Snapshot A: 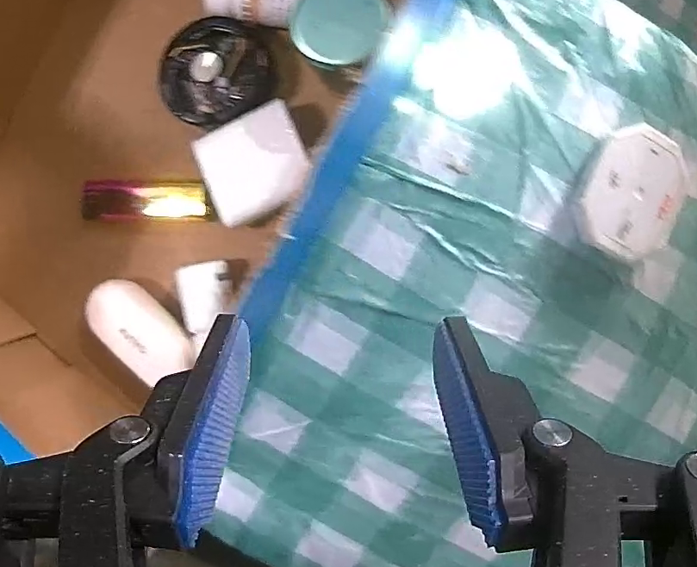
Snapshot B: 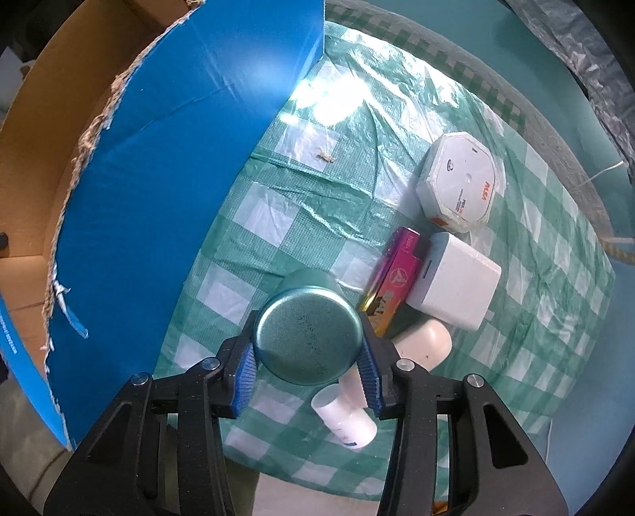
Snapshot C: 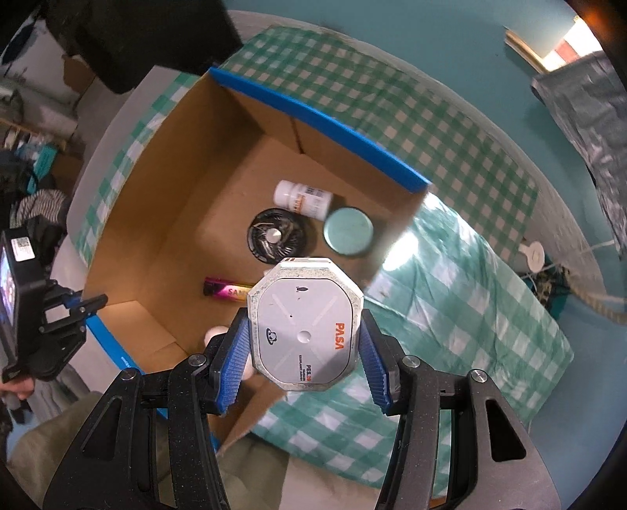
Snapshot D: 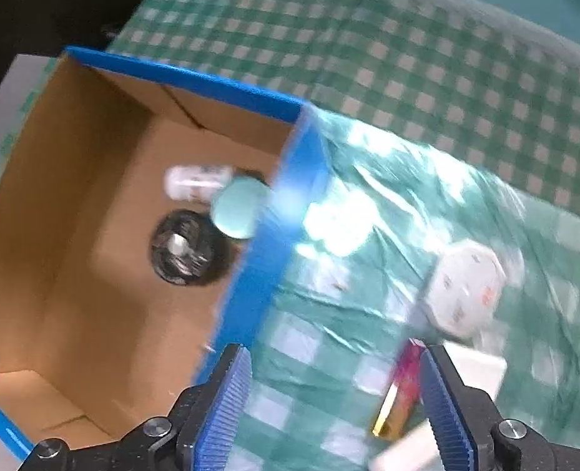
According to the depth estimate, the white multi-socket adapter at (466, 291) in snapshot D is 251 millimeters from the camera.
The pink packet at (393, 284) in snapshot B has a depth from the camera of 140 millimeters.
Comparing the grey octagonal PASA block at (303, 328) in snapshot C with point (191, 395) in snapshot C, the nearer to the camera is point (191, 395) in snapshot C.
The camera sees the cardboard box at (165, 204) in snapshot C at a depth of 251 millimeters.
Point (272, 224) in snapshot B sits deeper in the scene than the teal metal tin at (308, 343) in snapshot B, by 63 millimeters.
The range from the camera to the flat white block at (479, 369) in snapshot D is 233 millimeters.
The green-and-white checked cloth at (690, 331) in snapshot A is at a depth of 256 millimeters.
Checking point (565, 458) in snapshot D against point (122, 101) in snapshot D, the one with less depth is point (565, 458) in snapshot D.
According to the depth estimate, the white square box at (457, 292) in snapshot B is 123 millimeters from the camera.
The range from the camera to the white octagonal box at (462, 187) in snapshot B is 125 millimeters.
